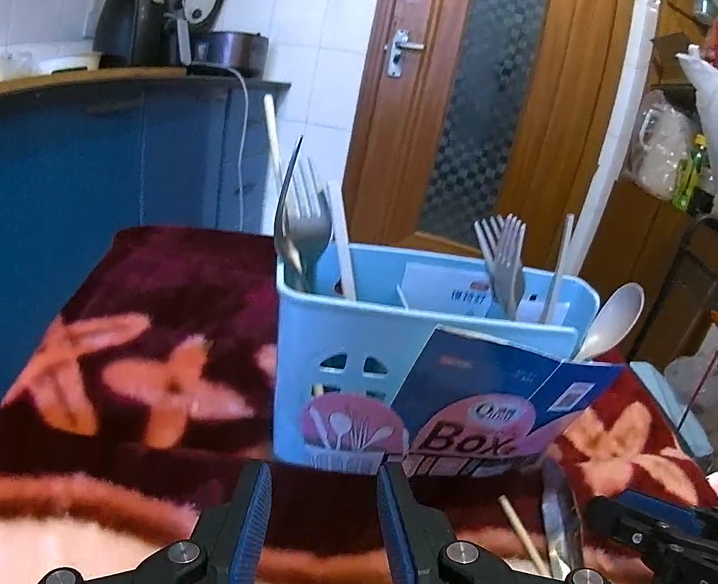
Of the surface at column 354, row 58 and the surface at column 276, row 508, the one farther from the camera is the surface at column 354, row 58.
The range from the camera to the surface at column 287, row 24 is 1.291 m.
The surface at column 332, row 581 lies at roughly 0.156 m from the camera.
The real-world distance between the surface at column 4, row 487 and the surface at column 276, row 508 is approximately 0.156 m.
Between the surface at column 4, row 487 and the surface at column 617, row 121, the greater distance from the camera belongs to the surface at column 617, row 121.
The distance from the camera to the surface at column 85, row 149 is 0.597 m.
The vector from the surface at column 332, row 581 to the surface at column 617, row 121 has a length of 1.607 m.
